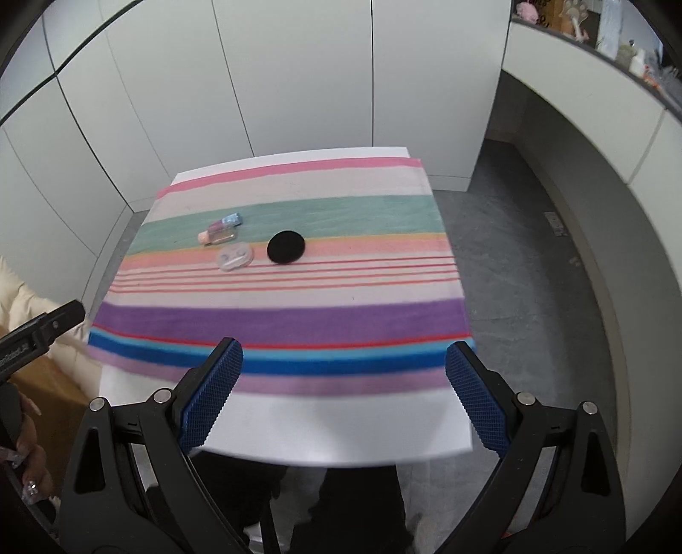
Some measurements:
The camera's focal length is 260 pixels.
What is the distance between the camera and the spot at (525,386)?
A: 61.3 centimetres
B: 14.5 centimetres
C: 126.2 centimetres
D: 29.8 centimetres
A
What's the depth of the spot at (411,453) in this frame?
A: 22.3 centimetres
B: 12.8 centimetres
A
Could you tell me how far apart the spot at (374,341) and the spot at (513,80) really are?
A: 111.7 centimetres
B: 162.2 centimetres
B
